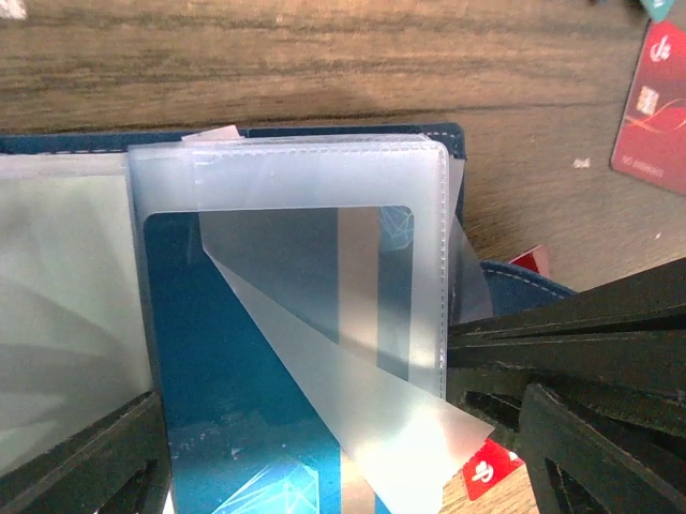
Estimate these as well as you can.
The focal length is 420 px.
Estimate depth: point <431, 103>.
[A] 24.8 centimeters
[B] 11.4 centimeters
B
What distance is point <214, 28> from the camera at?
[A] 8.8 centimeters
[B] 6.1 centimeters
A
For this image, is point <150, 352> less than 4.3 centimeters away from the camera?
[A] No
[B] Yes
A
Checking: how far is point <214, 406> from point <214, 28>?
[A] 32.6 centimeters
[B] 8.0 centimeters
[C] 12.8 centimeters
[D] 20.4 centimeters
B
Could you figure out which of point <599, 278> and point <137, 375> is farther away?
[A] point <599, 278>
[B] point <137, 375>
A
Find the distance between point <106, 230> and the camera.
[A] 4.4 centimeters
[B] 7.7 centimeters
B
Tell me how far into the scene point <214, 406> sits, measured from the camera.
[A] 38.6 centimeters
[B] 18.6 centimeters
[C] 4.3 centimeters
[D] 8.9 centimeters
D
